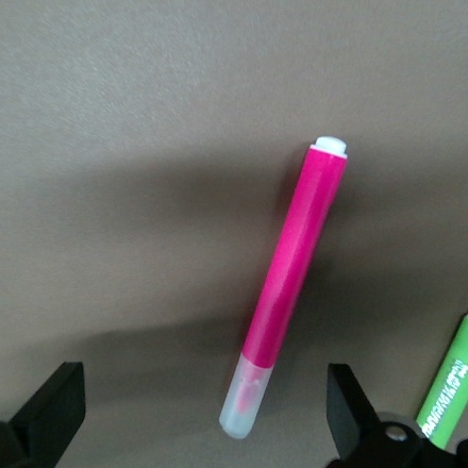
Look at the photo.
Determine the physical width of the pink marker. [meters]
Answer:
~0.013 m
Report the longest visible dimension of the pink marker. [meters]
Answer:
~0.130 m
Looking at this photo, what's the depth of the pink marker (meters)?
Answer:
~0.152 m
